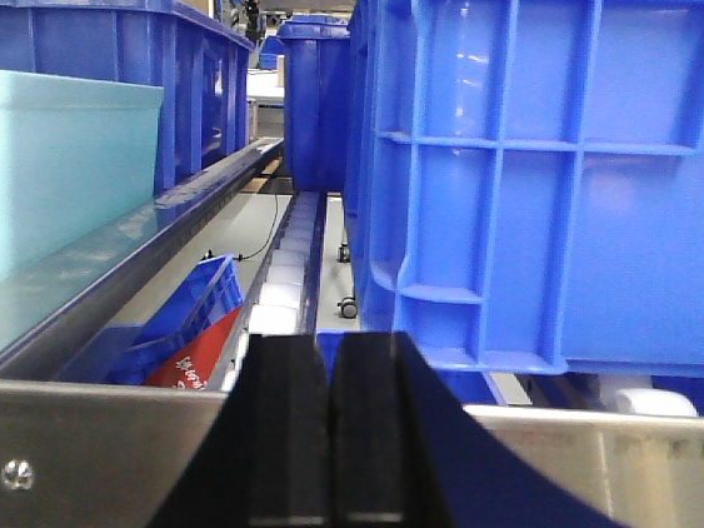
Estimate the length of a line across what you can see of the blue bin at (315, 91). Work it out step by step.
True size ≈ 17.6 cm
Endpoints: (313, 24), (320, 190)
Size in pixels = √((320 − 313)² + (190 − 24)²) = 166 px
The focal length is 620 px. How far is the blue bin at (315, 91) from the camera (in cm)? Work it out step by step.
Depth = focal length × true size ÷ size in pixels = 620 × 17.6 ÷ 166 = 65.7 cm
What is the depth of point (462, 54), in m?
0.216
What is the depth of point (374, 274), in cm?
25.8
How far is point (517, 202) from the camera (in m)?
0.228
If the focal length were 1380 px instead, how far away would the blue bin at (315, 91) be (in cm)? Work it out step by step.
Depth = focal length × true size ÷ size in pixels = 1380 × 17.6 ÷ 166 = 146.3 cm
